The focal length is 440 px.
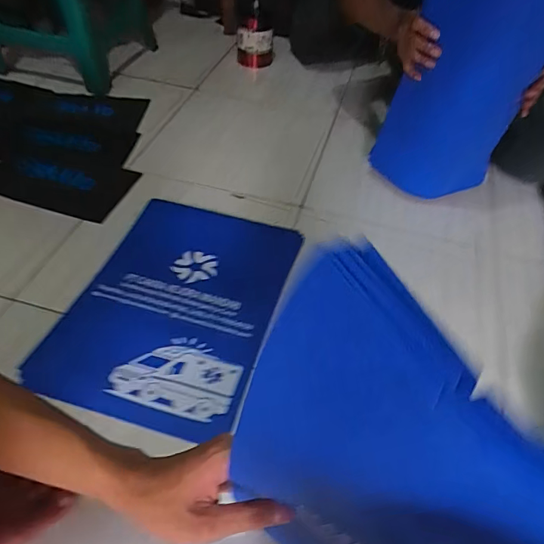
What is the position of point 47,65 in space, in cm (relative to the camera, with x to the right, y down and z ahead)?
(-62.8, -57.3, 127.0)

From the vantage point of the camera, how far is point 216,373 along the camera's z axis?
64.8 cm

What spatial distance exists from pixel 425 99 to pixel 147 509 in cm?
82.6

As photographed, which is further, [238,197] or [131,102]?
[131,102]

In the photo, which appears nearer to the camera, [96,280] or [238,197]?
[96,280]

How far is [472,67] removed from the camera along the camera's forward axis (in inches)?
30.82

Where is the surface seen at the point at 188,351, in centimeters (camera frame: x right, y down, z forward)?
(-12.8, 12.2, 67.3)

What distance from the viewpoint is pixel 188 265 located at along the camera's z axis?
2.614 feet

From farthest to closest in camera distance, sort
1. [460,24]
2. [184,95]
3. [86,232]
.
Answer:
1. [184,95]
2. [86,232]
3. [460,24]

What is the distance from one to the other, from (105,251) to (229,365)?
35.9 centimetres

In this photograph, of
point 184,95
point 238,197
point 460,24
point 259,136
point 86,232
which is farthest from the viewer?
point 184,95

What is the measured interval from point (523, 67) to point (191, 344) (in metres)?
0.726

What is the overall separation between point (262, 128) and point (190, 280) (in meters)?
0.571

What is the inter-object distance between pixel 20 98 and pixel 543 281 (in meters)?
1.382

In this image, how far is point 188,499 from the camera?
1.047 ft

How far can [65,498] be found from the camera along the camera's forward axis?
20.32 inches

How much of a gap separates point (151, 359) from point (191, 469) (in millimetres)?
354

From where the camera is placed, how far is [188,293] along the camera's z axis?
747 millimetres

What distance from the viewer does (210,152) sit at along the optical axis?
1.105 m

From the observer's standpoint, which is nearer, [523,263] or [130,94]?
[523,263]

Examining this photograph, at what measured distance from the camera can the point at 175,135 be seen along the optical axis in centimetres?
116.3

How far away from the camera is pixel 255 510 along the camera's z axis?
0.320 m

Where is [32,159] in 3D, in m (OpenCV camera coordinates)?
(-0.545, -0.254, 1.023)
